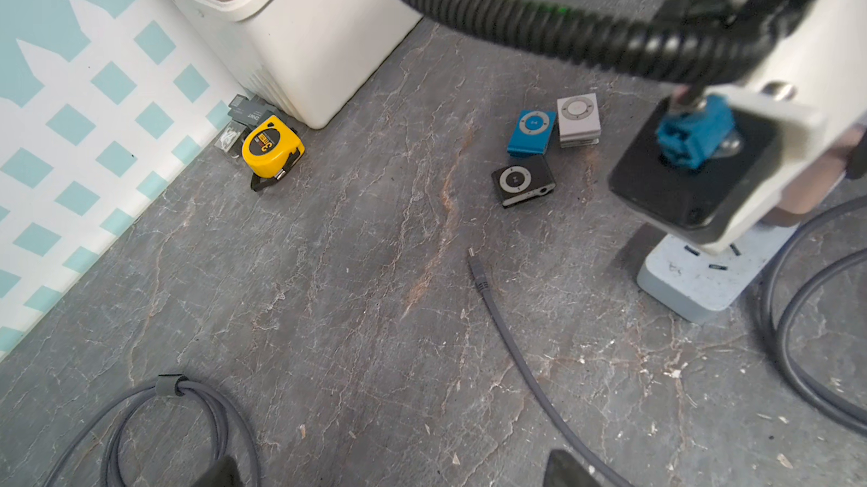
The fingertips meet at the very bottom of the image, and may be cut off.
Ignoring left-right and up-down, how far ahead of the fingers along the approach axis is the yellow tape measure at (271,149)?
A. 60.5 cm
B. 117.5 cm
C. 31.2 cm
C
